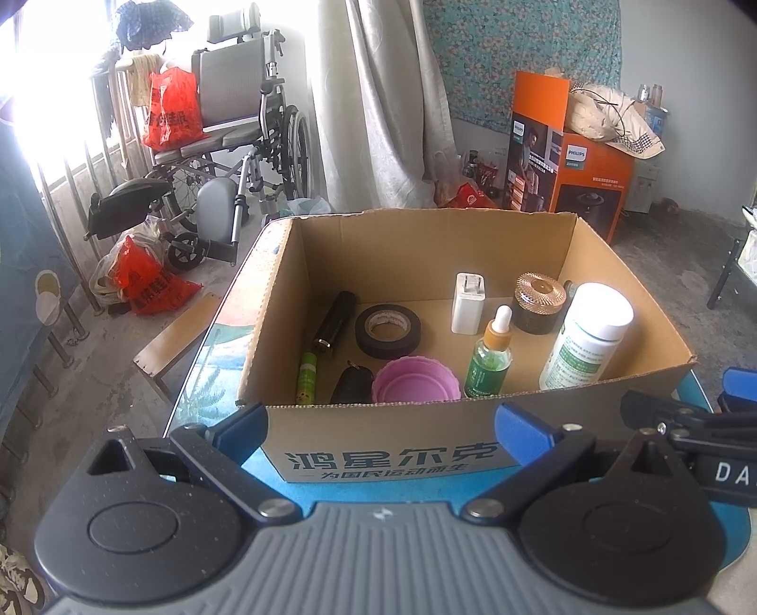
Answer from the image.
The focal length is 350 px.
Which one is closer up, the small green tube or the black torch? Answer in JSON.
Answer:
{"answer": "small green tube"}
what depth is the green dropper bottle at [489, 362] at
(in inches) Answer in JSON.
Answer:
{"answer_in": 10}
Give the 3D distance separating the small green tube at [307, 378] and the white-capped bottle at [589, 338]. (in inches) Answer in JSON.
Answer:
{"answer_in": 9}
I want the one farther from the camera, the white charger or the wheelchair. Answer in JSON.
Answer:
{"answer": "wheelchair"}
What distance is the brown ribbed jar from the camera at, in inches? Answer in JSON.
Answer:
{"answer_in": 13}
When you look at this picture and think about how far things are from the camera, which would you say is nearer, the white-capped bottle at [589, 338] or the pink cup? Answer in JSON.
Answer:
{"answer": "white-capped bottle"}
